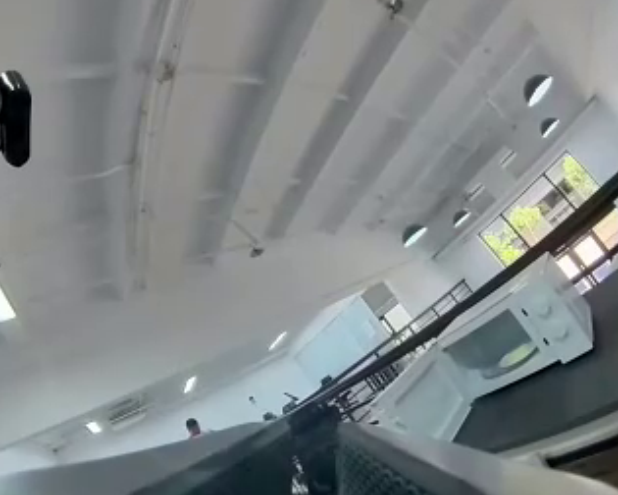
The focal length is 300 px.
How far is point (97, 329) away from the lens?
3.557 m

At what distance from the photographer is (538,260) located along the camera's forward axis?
898mm

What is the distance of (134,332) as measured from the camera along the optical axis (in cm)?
376.7

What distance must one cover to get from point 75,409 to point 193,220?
302.5 cm

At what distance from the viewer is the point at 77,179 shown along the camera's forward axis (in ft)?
7.972

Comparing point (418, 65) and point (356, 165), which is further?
point (356, 165)

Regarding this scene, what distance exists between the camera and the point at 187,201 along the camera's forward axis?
3.666 m

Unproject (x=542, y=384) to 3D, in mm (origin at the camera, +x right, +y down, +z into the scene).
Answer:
(673, 375, 662)

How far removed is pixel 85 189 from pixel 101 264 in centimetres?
120.6

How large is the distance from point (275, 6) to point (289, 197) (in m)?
3.112

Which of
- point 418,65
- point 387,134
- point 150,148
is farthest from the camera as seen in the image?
point 387,134

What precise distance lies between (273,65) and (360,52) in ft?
4.078

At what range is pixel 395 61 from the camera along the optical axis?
3.716 m

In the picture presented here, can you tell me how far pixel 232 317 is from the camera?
4.508m

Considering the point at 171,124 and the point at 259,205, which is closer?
the point at 171,124

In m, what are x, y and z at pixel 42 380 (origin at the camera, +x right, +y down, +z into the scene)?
(-3.545, 1.648, 2.883)

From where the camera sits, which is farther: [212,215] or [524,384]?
[212,215]

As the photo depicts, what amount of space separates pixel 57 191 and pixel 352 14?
351.7cm

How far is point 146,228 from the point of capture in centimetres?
327.8

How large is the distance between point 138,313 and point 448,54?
604.5 centimetres

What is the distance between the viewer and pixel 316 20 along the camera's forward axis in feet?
8.272

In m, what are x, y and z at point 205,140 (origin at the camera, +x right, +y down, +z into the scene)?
(-1.155, -1.211, 3.177)

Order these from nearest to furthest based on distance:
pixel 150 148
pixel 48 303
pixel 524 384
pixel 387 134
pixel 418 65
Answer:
pixel 524 384 < pixel 150 148 < pixel 48 303 < pixel 418 65 < pixel 387 134
